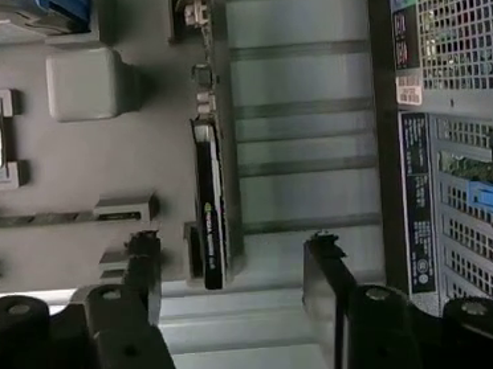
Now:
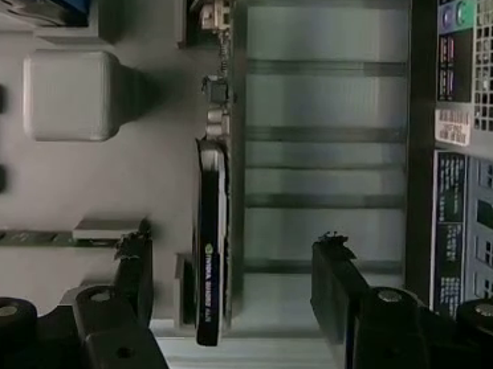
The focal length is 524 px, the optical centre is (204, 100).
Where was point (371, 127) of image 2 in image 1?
[343, 98]
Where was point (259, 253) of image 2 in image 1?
[255, 216]
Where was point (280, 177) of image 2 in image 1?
[268, 149]
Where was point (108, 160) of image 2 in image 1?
[117, 147]
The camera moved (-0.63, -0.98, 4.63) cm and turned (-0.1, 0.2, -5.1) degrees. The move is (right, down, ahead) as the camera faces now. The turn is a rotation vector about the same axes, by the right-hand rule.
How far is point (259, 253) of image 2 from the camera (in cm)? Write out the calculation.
Match in image 1: (255, 216)
Lens distortion: small
Without the rotation = (255, 216) rotated by (0.1, -0.2, 5.1) degrees = (243, 219)
Parallax in y = 219 - 253 = -34 px
Pixels from centre = 219 - 100 = 119 px
Depth = (focal length * move down - pixels from centre * move ahead) / parallax = (524 * (-0.98) - 119 * 4.63) / (-34) = (-513.52 - 550.97) / (-34) = -1064.49 / (-34) = 31.3 cm
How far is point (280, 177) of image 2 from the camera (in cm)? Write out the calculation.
Match in image 1: (268, 149)
Lens distortion: small
Without the rotation = (268, 149) rotated by (0.1, -0.2, 5.1) degrees = (262, 153)
Parallax in y = 153 - 177 = -24 px
Pixels from centre = 153 - 100 = 53 px
Depth = (focal length * move down - pixels from centre * move ahead) / parallax = (524 * (-0.98) - 53 * 4.63) / (-24) = (-513.52 - 245.39) / (-24) = -758.91 / (-24) = 31.6 cm
